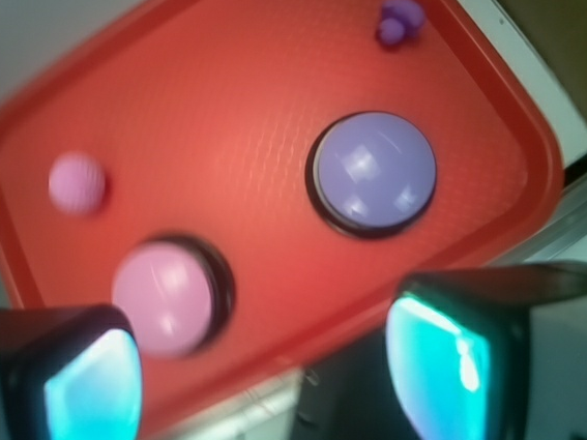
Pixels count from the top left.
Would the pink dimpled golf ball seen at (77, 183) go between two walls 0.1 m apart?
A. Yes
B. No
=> A
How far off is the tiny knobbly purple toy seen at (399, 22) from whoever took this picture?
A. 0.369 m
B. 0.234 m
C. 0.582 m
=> B
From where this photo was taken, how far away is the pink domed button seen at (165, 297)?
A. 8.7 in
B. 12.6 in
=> A
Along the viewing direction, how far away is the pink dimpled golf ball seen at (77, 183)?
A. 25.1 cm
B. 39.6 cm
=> A
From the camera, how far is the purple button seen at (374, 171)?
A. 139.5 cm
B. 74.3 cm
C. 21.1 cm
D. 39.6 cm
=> C
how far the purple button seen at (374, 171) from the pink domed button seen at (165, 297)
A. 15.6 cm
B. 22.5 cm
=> A
